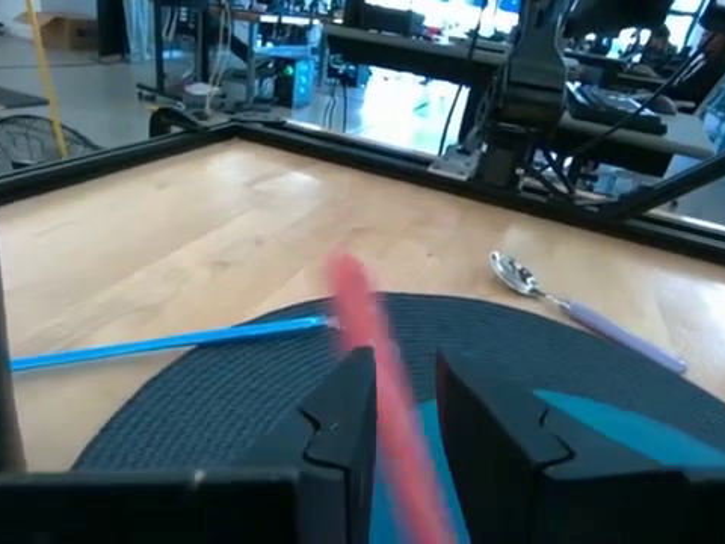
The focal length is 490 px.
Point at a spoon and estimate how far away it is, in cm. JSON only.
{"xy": [511, 271], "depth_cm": 41.5}
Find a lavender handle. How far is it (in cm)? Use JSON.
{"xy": [582, 315], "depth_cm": 37.3}
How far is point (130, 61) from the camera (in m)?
5.634
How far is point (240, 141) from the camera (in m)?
0.675
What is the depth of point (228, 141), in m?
0.667
